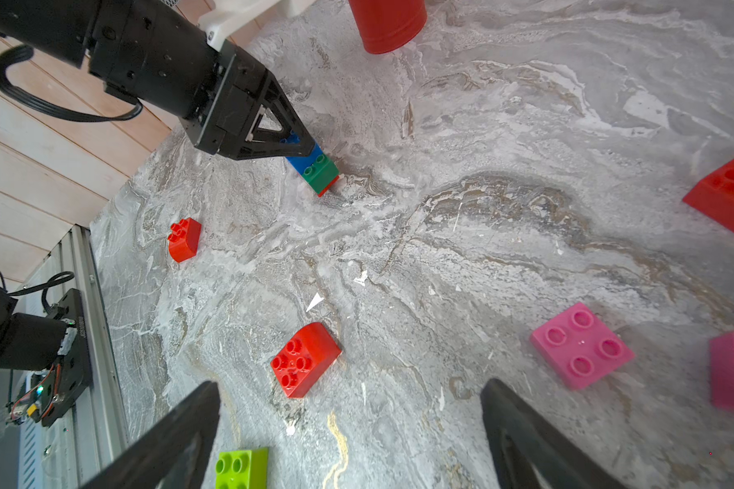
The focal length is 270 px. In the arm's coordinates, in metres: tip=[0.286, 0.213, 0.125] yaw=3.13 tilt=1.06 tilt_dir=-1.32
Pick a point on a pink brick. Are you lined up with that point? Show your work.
Pink brick: at (582, 349)
Going straight down, the gripper lands at: (424, 406)
Offset right in the picture ~ 0.093 m
Offset up in the picture ~ 0.024 m
Picture right, in the arm's axes = (cos(yaw), sin(yaw)) = (cos(3.13), sin(3.13)) = (-1.000, 0.012)
Picture up, in the arm's axes = (-sin(yaw), cos(yaw)) = (-0.012, -1.000)
Move = offset right * picture right + offset up * picture up = 0.093 * (-1.000, 0.012) + 0.024 * (-0.012, -1.000) = (-0.093, -0.023) m
New position = tip + move = (0.286, 0.213) + (-0.093, -0.023) = (0.193, 0.190) m
Length of the move = sqrt((-0.093)**2 + (-0.023)**2) = 0.096 m
Lined up (within 0.02 m)? 0.096 >= 0.02, so no
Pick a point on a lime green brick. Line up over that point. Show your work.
Lime green brick: at (241, 467)
Going straight down, the gripper lands at: (424, 406)
Offset right in the picture ~ -0.131 m
Offset up in the picture ~ -0.036 m
Picture right, in the arm's axes = (cos(yaw), sin(yaw)) = (cos(3.13), sin(3.13)) = (-1.000, 0.012)
Picture up, in the arm's axes = (-sin(yaw), cos(yaw)) = (-0.012, -1.000)
Move = offset right * picture right + offset up * picture up = -0.131 * (-1.000, 0.012) + (-0.036) * (-0.012, -1.000) = (0.131, 0.034) m
New position = tip + move = (0.286, 0.213) + (0.131, 0.034) = (0.417, 0.247) m
Length of the move = sqrt(0.131**2 + 0.034**2) = 0.135 m
Lined up before the move (within 0.02 m)? 0.135 >= 0.02, so no
